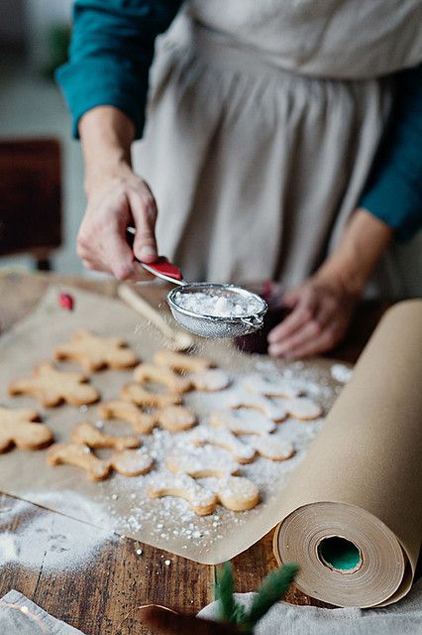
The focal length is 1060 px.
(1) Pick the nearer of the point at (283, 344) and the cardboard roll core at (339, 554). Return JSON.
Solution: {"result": "cardboard roll core at (339, 554)"}
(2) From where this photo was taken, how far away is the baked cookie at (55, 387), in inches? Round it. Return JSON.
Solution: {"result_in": 39}
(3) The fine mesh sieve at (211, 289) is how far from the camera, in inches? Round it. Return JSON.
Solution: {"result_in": 33}
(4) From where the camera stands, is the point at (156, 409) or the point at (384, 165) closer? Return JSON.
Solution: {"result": "point at (156, 409)"}
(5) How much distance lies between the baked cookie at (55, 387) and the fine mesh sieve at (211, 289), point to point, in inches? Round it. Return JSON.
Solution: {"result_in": 9}
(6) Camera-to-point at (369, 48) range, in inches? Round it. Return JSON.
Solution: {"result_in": 41}
